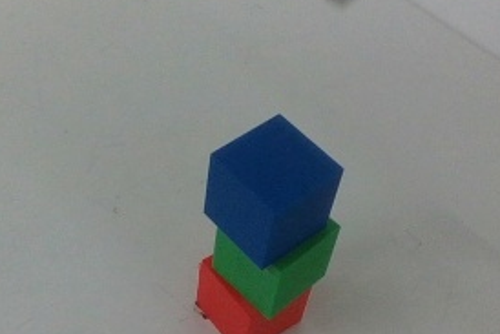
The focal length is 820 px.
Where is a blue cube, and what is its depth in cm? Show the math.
Pixel: (274, 176)
Opposite edges: (227, 233), (312, 143)
Size in pixels = sqrt((312 - 227)^2 + (233 - 143)^2) = 124 px
True size: about 6.7 cm
Depth = focal length * true size / size in pixels = 820 * 6.7 / 124 = 44.3 cm
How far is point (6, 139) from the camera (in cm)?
61.7
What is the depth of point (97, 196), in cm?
59.4
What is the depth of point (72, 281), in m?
0.547
